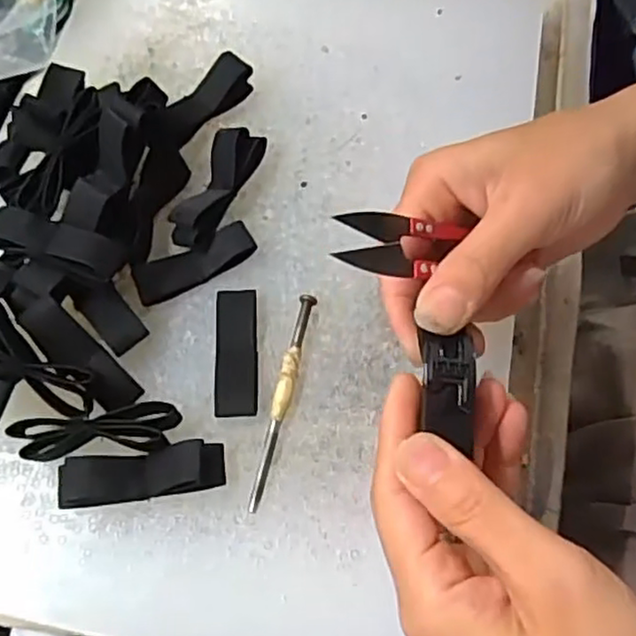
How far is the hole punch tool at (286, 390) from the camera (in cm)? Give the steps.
Opposite edges: (309, 294), (252, 514)
True size across the view ≈ 9.6 cm
Apparent size = sqrt((309 - 252)^2 + (514 - 294)^2) = 227 px
Focal length ≈ 670 px
Distance = focal length * true size / apparent size = 670 * 9.6 / 227 = 28.3 cm
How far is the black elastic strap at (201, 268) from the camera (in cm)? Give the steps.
Opposite edges: (137, 290), (253, 238)
True size across the view ≈ 5.8 cm
Apparent size = sqrt((253 - 137)^2 + (290 - 238)^2) = 127 px
Distance = focal length * true size / apparent size = 670 * 5.8 / 127 = 30.6 cm
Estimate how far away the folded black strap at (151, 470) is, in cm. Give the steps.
Opposite edges: (58, 486), (224, 461)
True size across the view ≈ 6.7 cm
Apparent size = sqrt((224 - 58)^2 + (486 - 461)^2) = 168 px
Distance = focal length * true size / apparent size = 670 * 6.7 / 168 = 26.7 cm
